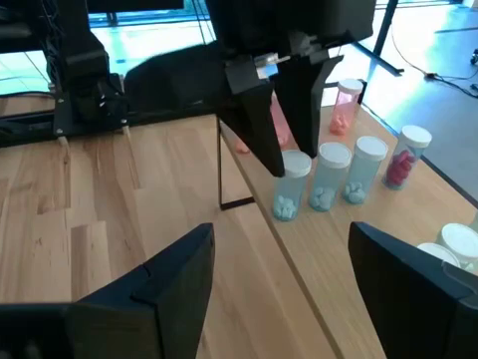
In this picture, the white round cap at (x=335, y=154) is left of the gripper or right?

right

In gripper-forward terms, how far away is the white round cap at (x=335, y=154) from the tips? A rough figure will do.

16 cm

